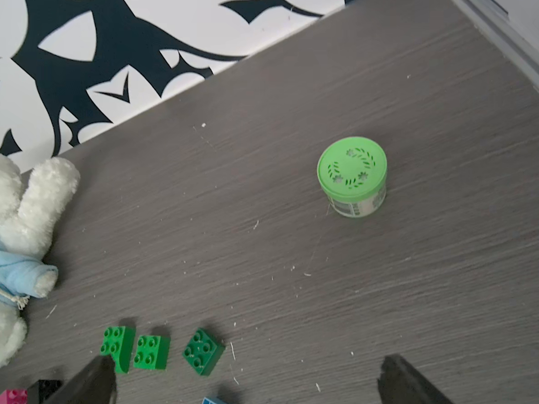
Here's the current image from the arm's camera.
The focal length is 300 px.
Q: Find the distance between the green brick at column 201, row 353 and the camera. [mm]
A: Estimated at 319 millimetres.
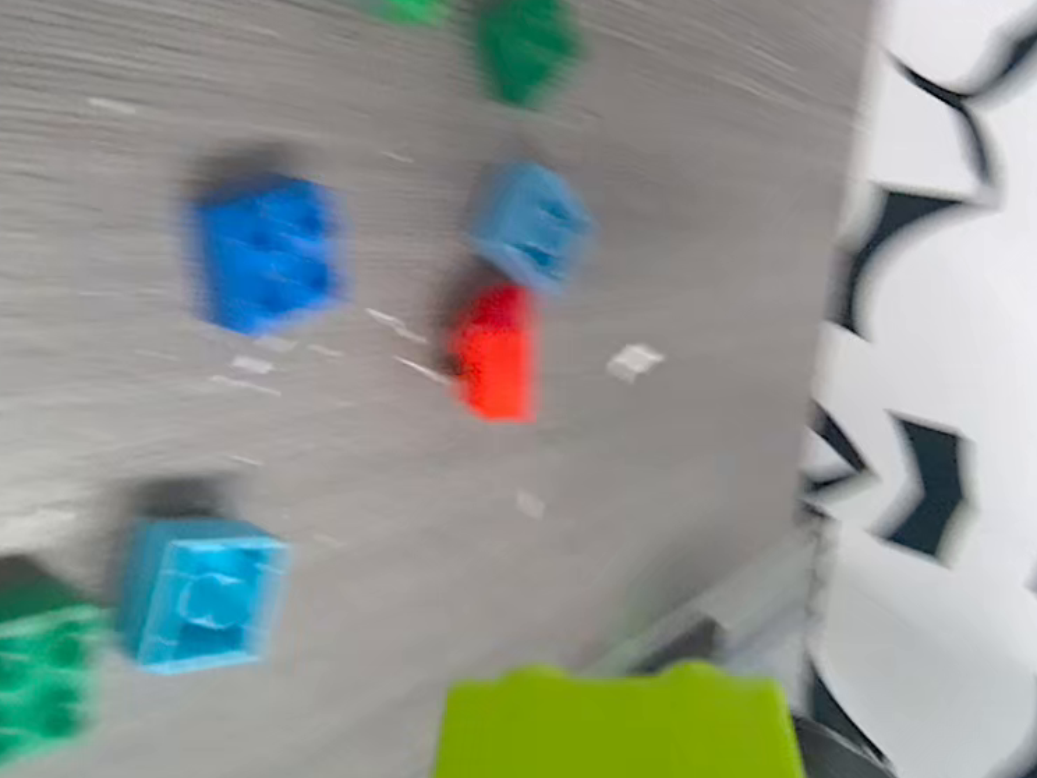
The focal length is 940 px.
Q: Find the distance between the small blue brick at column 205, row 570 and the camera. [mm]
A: Estimated at 249 millimetres.
